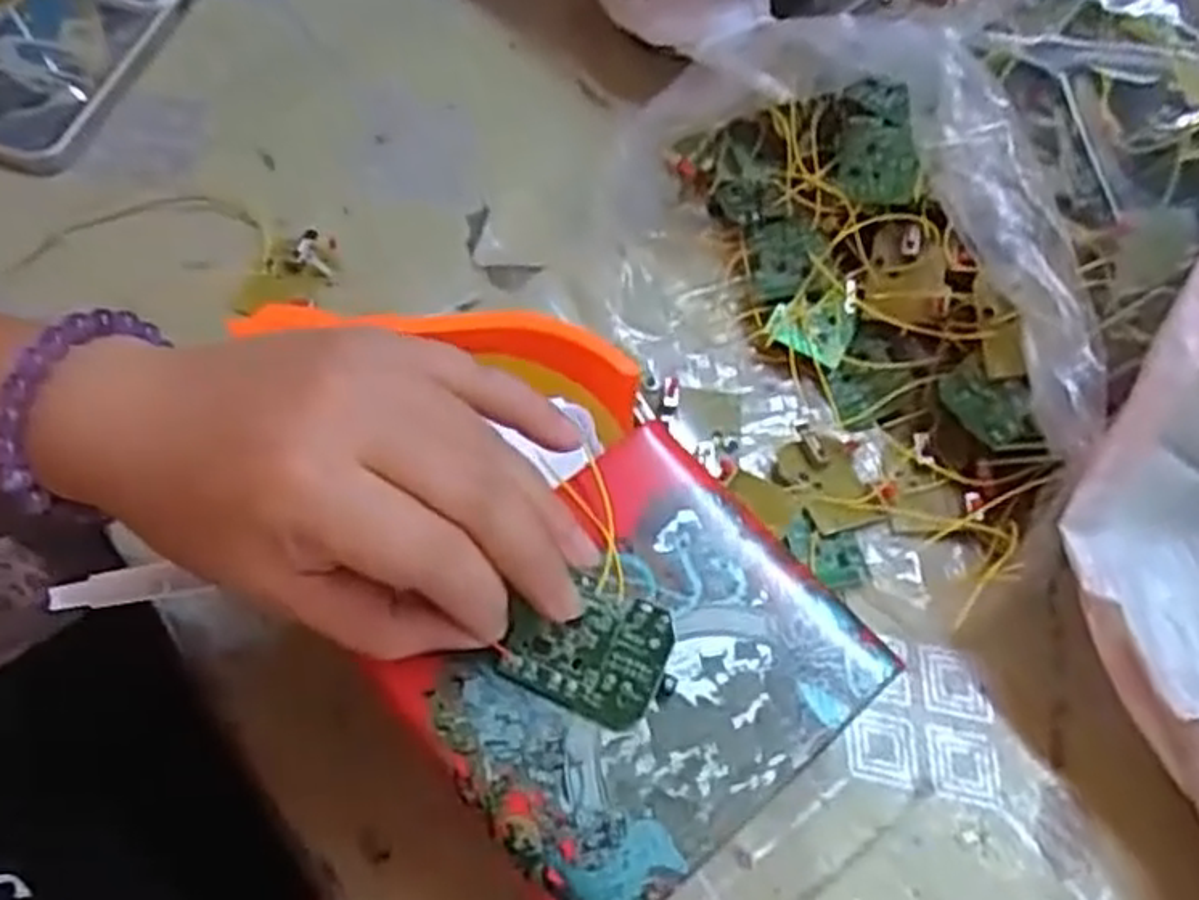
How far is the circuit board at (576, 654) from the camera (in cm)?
29.2
